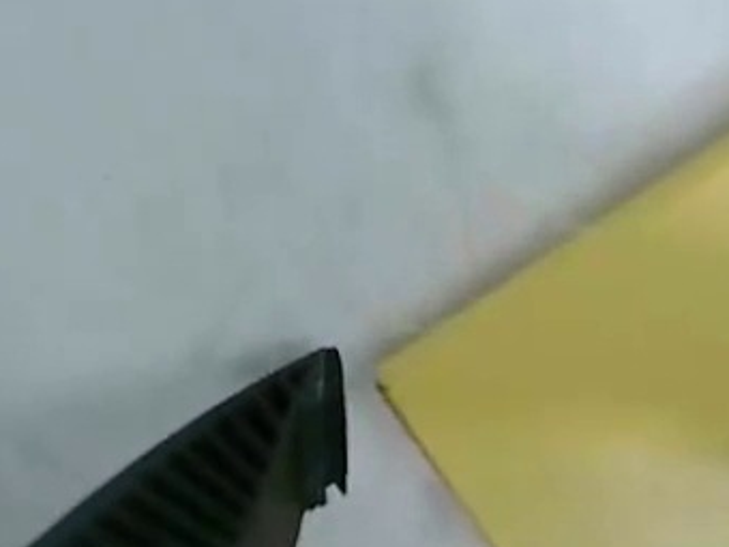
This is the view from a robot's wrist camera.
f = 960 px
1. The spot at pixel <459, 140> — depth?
approx. 12.8cm
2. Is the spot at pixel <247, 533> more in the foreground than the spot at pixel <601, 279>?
yep
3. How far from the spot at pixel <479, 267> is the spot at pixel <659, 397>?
approx. 2.9cm
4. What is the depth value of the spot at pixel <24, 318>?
approx. 13.6cm
